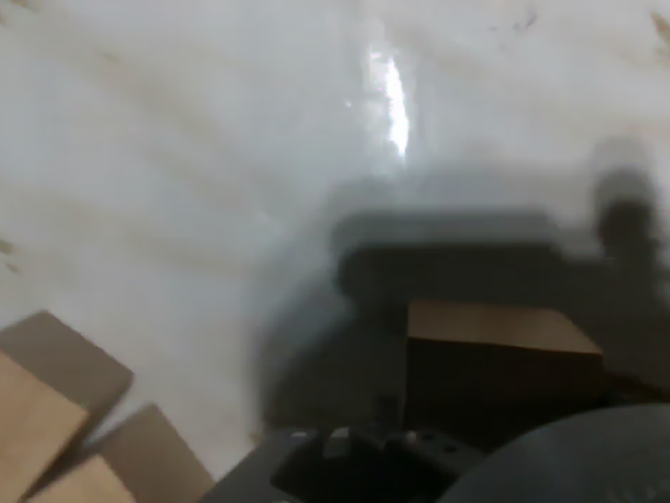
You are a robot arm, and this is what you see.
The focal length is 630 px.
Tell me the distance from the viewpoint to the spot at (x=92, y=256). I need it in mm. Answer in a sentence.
The spot at (x=92, y=256) sits about 288 mm away.
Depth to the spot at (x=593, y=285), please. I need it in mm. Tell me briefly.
271 mm, roughly.
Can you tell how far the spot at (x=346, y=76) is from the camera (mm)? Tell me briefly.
About 264 mm.
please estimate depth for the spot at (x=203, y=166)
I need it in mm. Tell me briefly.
Close to 277 mm.
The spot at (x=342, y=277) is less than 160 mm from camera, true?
no
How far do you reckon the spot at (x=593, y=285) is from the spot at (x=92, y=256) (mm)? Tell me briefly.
Estimated: 221 mm.
